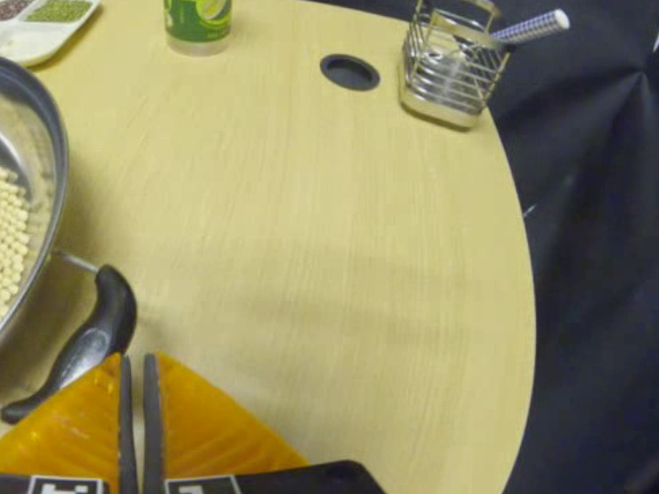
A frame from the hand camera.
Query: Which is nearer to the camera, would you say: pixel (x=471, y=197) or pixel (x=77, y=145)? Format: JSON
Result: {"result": "pixel (x=77, y=145)"}
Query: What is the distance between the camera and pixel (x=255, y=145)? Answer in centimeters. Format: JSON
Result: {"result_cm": 30.3}
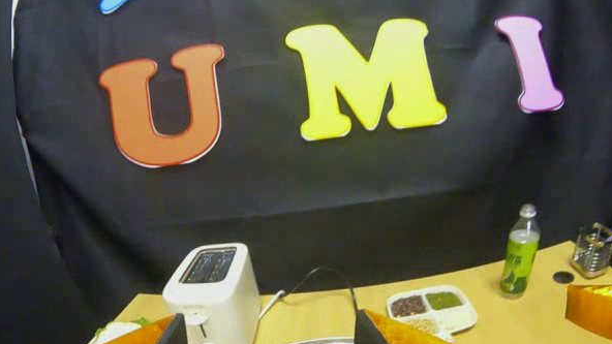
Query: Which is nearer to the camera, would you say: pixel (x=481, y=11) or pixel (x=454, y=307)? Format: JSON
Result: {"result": "pixel (x=454, y=307)"}
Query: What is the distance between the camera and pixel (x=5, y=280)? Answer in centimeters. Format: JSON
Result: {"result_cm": 47.9}
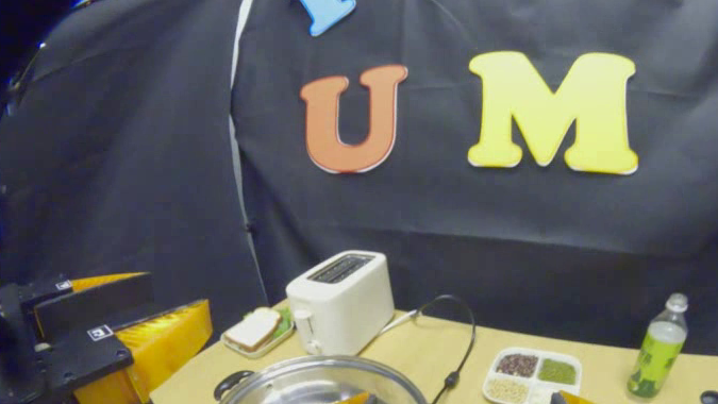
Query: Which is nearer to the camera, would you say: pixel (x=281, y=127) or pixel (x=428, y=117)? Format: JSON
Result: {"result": "pixel (x=428, y=117)"}
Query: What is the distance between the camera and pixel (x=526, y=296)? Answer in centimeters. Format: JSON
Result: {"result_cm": 65.3}
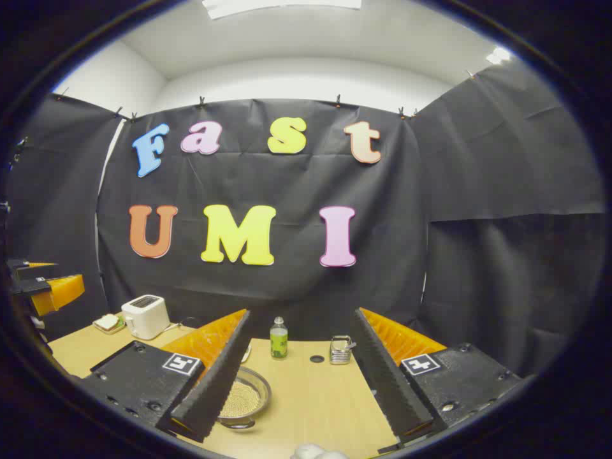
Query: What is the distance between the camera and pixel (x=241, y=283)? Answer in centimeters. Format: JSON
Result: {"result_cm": 87.3}
